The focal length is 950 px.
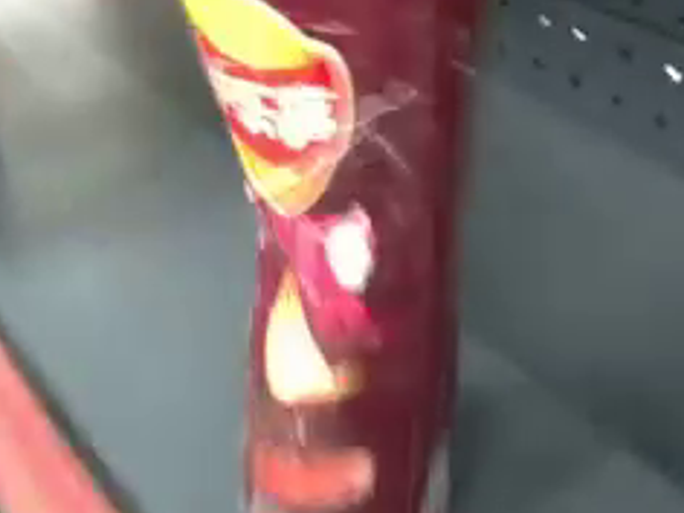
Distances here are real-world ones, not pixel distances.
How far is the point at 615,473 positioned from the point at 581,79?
22.4cm

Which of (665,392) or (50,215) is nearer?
(665,392)

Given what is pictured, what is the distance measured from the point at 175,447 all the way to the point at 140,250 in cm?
12.7

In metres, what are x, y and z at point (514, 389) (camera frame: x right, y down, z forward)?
(0.065, 0.051, 0.368)

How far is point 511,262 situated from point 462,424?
107 mm

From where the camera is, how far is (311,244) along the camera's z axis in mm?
216

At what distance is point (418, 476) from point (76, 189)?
11.26 inches

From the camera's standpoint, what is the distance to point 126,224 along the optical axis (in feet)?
1.502

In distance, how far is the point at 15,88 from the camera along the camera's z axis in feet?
1.876

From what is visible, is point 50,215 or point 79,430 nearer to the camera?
point 79,430

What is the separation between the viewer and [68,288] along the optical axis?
418 millimetres

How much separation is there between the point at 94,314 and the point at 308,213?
0.220m

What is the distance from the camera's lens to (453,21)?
19.0cm

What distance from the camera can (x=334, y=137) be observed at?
197 mm

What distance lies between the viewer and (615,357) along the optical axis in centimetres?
38.2

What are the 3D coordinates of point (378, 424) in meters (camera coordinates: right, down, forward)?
(0.009, 0.043, 0.246)

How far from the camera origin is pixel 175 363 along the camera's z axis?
37.9 cm

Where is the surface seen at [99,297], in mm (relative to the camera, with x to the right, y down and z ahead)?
(-108, 18, 414)

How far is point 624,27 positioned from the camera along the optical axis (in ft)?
1.494

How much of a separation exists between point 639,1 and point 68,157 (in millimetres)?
297
